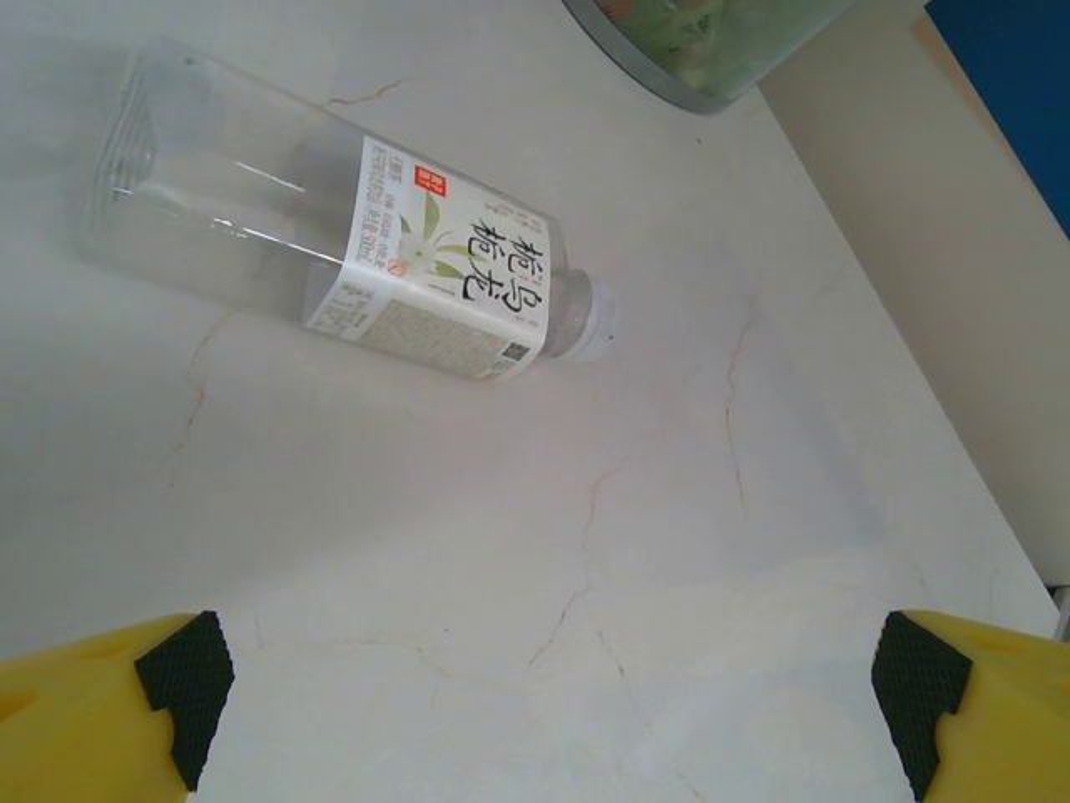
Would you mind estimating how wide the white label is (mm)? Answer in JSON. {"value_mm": 79}
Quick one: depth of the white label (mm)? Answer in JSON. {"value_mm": 227}
